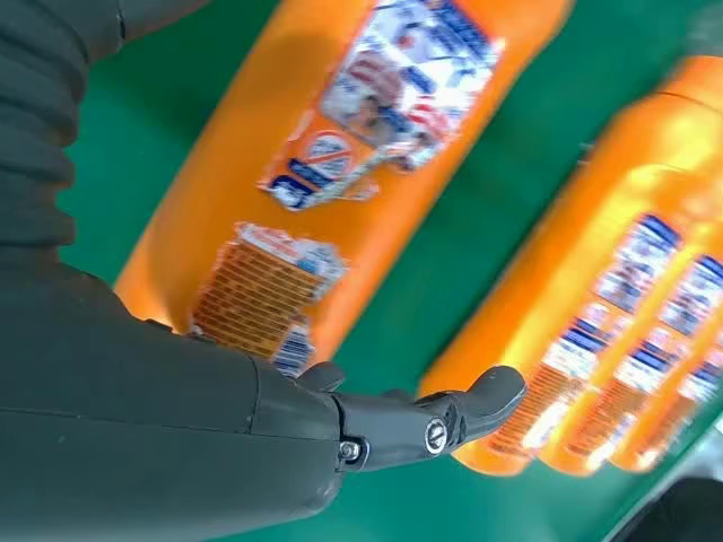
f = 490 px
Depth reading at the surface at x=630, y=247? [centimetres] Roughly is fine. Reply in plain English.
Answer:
Looking through the camera, the surface at x=630, y=247 is about 25 cm away.
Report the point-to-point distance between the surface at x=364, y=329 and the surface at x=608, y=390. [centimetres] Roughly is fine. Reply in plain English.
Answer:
A string stretched from the surface at x=364, y=329 to the surface at x=608, y=390 would measure 17 cm.
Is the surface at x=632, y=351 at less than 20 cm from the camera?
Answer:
no
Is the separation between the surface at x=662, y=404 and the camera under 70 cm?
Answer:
yes
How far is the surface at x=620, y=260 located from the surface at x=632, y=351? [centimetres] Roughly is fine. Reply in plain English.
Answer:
The real-world distance between the surface at x=620, y=260 and the surface at x=632, y=351 is approximately 9 cm.
